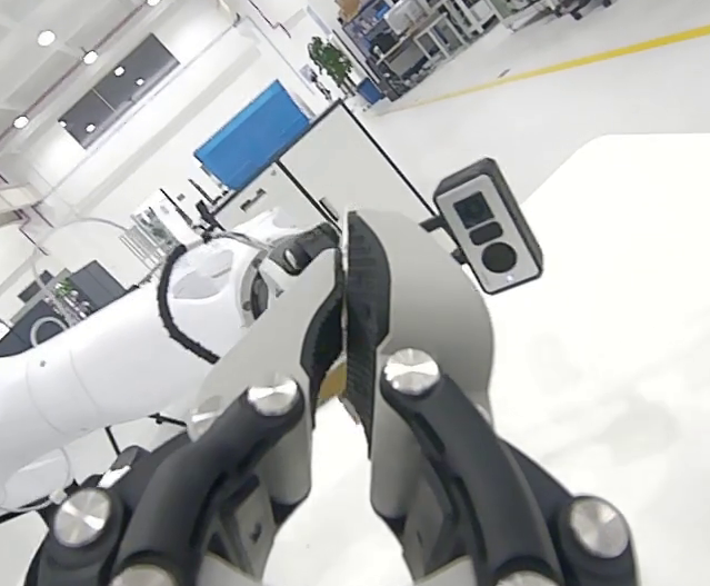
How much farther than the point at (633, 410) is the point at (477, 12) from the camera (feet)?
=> 17.3 feet
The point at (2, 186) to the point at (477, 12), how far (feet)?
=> 18.5 feet
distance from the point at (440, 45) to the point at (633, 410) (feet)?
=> 20.1 feet
